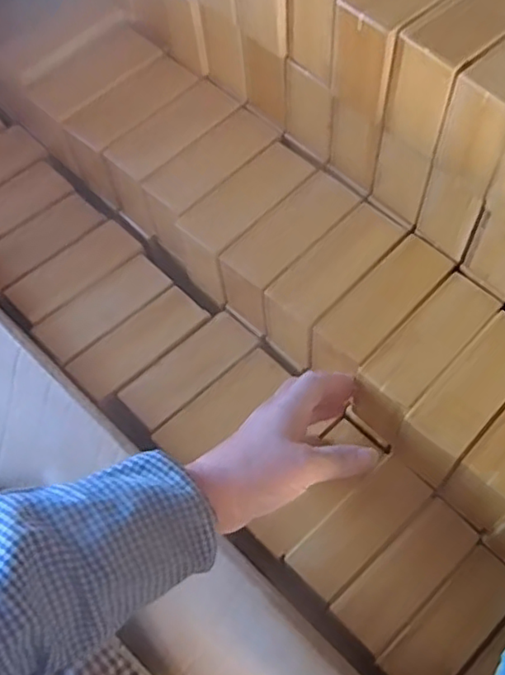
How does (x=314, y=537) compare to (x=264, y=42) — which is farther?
(x=264, y=42)

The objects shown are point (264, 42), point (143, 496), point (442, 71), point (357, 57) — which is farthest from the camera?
point (264, 42)

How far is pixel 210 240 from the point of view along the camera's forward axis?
0.54 metres

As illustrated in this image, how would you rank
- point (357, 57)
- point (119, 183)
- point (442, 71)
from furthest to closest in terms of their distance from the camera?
point (119, 183) > point (357, 57) > point (442, 71)

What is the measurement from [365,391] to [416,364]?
45mm

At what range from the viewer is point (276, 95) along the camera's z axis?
569mm

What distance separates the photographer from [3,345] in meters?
0.56

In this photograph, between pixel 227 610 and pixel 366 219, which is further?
pixel 366 219

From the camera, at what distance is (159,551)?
353mm

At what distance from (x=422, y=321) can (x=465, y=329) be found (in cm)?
3.4

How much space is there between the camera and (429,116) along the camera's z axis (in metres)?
0.45

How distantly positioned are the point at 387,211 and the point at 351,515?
25.6 centimetres

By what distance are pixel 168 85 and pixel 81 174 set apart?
0.12m

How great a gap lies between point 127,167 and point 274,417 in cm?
28.8

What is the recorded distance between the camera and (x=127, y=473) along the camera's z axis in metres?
0.38

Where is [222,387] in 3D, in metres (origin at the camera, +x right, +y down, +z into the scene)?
(-0.024, 0.045, 0.557)

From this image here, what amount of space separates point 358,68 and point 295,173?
0.396 ft

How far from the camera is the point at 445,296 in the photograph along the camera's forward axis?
50.4 cm

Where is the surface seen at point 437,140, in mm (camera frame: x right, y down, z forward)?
(132, -136, 451)

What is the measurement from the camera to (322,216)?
21.41 inches

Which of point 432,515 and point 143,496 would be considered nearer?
point 143,496

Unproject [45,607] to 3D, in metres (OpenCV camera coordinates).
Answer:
(-0.102, 0.136, 0.318)

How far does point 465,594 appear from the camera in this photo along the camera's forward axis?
1.498ft
